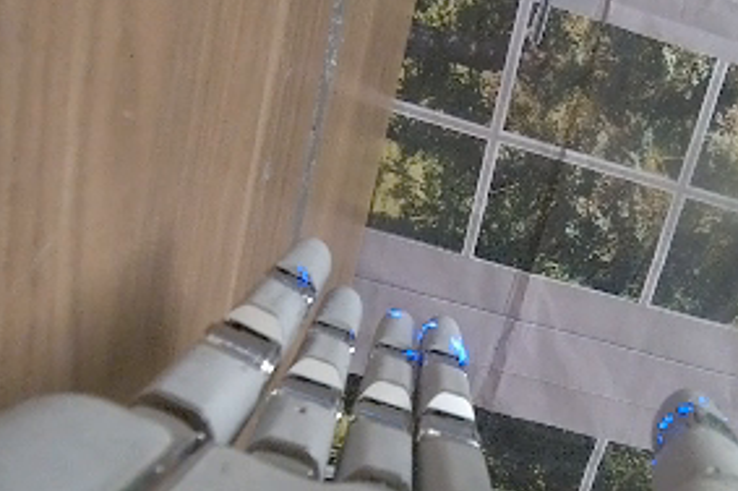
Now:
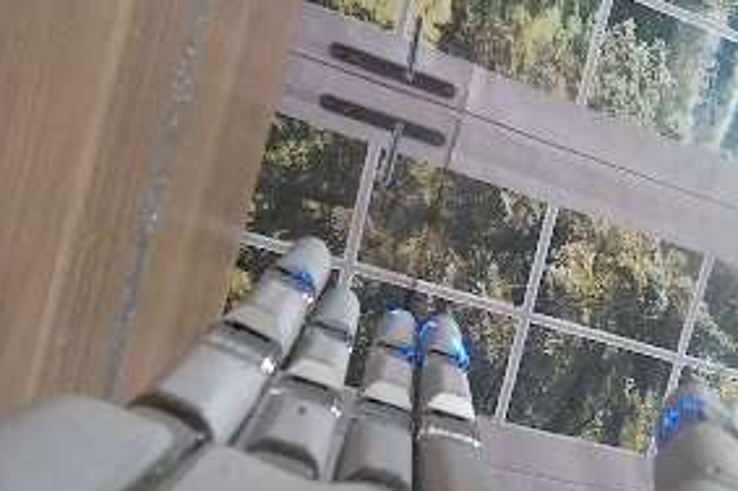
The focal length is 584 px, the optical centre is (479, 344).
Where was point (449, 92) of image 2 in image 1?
out of view
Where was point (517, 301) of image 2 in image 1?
[673, 174]
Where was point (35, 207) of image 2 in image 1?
[249, 30]
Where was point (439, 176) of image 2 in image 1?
[595, 31]
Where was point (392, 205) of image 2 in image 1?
[542, 66]
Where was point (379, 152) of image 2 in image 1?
[531, 7]
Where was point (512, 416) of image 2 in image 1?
[659, 299]
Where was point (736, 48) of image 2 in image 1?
out of view
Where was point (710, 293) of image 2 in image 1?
out of view
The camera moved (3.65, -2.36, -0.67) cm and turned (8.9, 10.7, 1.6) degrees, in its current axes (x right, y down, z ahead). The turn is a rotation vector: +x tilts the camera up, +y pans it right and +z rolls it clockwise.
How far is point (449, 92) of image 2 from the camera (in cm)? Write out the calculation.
Match in image 1: out of view, so can't triangulate
Estimated depth ≈ 59.1 cm
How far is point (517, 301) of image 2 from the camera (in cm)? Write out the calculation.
Match in image 1: (673, 174)
Lens distortion: small, but non-square pixels can throw off triangulation
Estimated depth ≈ 63.7 cm
